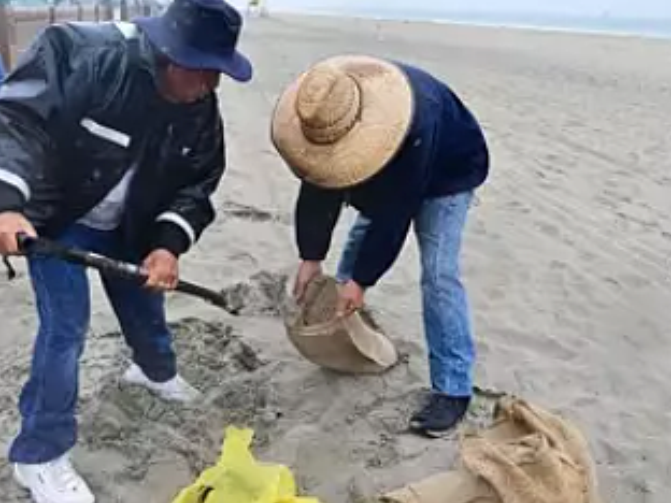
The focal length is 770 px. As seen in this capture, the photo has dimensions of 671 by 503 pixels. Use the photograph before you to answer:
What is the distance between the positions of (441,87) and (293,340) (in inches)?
45.9

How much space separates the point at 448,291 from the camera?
116 inches

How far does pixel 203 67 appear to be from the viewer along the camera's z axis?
220 centimetres

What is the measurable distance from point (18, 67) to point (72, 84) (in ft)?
0.57

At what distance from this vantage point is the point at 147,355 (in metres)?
2.90

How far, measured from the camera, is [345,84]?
2545 millimetres

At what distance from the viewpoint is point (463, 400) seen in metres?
2.96

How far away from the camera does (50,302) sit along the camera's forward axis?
2.28 meters

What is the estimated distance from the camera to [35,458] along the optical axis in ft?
7.67

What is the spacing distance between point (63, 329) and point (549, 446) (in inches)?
57.5

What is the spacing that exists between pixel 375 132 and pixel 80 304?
1.11 m

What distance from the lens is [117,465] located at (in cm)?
260

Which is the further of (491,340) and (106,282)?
(491,340)

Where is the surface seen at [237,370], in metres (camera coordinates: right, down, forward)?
(-0.44, 0.53, 3.33)

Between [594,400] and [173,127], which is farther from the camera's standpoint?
[594,400]

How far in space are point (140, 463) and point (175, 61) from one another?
1374mm

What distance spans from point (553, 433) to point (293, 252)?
2881mm

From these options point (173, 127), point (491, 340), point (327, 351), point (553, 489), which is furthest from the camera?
point (491, 340)

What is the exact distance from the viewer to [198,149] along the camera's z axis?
253 centimetres

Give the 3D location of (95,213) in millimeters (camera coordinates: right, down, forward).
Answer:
(-791, -118, 2458)

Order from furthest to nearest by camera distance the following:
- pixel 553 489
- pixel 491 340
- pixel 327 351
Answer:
pixel 491 340 → pixel 327 351 → pixel 553 489

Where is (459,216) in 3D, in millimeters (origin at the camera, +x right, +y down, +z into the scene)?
(458, -126, 2983)

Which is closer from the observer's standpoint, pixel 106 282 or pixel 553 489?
pixel 553 489
